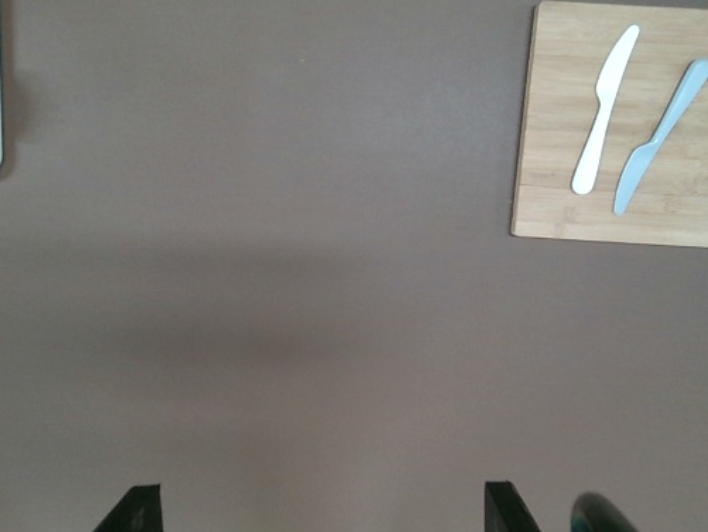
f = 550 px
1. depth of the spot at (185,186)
about 612 mm
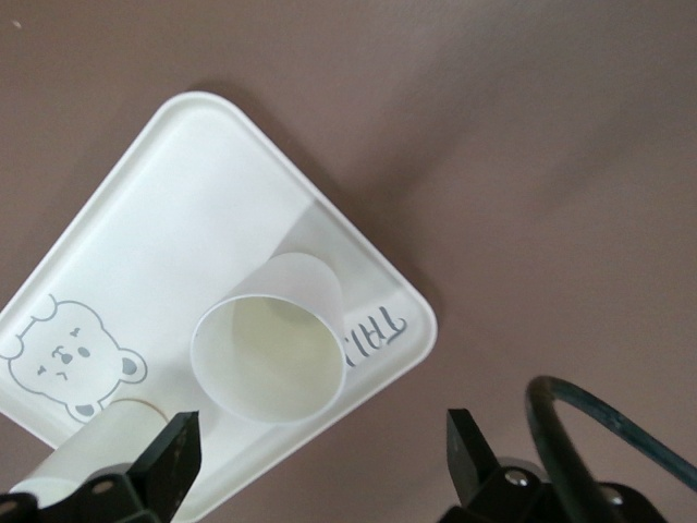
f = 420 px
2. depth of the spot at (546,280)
about 269 mm
